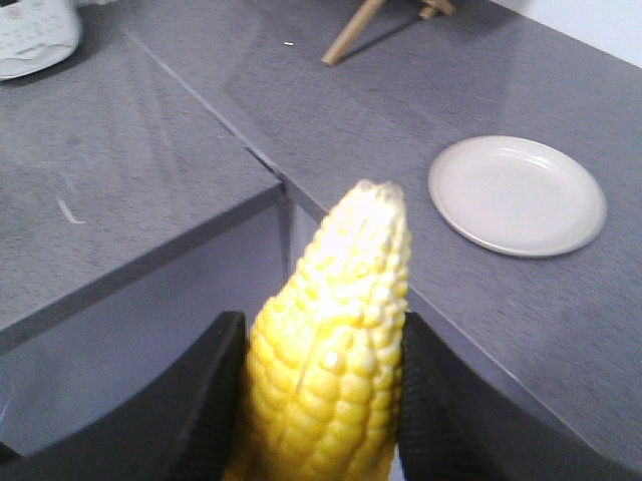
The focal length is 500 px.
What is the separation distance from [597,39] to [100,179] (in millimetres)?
864

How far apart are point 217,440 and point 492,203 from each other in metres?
0.605

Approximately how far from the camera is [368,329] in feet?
0.334

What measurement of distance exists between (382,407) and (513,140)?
0.662m

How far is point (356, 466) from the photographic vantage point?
3.95 inches

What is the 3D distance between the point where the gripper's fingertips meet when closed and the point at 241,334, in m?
0.023

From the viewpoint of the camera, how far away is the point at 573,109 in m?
0.777

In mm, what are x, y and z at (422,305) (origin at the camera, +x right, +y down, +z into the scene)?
(115, 93, 563)

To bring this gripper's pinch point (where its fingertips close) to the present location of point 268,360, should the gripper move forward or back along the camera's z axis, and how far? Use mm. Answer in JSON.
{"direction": "back", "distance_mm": 17}

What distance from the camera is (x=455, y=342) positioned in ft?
1.793

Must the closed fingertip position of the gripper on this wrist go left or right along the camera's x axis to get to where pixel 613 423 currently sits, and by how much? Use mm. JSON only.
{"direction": "right", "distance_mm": 271}

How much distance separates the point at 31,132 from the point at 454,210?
2.048 feet

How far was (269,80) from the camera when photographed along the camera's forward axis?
32.99 inches

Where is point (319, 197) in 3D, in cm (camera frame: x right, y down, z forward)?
(-0.2, -3.3, 65.7)

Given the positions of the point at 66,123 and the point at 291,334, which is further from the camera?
the point at 66,123

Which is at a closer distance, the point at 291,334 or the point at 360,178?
the point at 291,334

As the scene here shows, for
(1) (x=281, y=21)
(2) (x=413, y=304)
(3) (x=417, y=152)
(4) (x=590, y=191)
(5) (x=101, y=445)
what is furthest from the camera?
(1) (x=281, y=21)

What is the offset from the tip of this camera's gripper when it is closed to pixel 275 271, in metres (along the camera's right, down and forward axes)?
(-0.079, 0.054, 0.740)

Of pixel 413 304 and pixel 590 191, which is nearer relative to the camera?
pixel 413 304

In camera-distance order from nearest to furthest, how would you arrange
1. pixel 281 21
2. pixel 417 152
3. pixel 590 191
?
pixel 590 191 < pixel 417 152 < pixel 281 21

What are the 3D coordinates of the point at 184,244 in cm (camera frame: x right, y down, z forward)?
(-17.6, 2.7, 64.1)

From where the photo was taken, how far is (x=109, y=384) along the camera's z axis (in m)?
0.740

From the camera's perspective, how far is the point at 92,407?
75.0 cm

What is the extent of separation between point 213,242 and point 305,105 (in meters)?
0.266

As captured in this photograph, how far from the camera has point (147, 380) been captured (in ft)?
2.639

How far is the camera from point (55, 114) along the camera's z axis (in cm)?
77.9

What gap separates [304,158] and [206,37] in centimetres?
38.7
